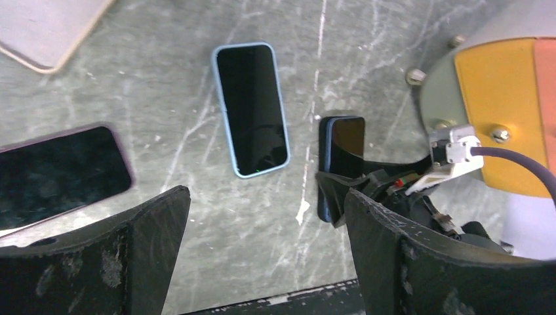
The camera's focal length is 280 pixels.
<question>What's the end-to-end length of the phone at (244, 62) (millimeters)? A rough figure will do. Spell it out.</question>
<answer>One hundred fifty-two millimetres</answer>
